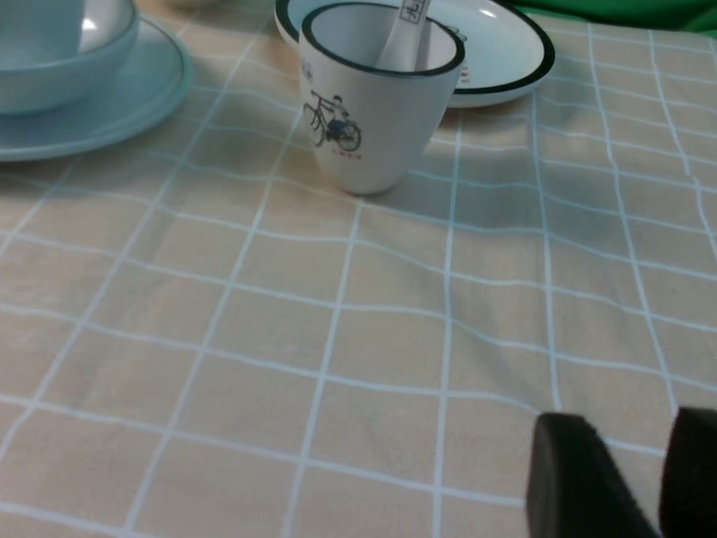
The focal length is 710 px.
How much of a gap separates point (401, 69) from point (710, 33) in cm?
36.4

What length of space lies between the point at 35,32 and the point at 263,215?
0.444ft

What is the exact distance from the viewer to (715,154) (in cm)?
46.4

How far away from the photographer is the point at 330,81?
0.321 meters

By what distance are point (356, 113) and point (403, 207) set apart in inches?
2.56

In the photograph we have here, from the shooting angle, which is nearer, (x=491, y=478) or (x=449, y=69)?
(x=491, y=478)

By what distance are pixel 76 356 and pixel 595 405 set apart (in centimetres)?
20.4

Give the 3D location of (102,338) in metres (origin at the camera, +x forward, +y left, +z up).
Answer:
(0.280, 0.099, -0.027)

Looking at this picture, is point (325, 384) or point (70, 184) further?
point (70, 184)

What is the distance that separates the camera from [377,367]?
28.8 centimetres

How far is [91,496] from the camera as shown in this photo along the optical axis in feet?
0.760

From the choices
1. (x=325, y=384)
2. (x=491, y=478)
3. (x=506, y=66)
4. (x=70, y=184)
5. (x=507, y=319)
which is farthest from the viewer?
(x=506, y=66)

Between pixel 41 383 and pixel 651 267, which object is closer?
pixel 41 383

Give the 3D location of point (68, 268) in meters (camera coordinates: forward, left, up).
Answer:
(0.304, 0.122, 0.000)

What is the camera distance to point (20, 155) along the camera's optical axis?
0.327 metres

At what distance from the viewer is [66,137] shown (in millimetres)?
350

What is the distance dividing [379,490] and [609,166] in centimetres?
27.1

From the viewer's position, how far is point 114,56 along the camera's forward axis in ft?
1.154

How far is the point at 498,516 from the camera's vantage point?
24.6 cm

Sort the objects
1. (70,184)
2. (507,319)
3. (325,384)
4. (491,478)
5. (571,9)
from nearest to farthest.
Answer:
(491,478)
(325,384)
(507,319)
(70,184)
(571,9)

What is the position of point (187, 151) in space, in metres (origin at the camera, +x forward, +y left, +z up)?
(0.380, 0.090, 0.062)

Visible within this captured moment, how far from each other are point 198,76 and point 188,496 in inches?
11.12

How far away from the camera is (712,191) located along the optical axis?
427mm
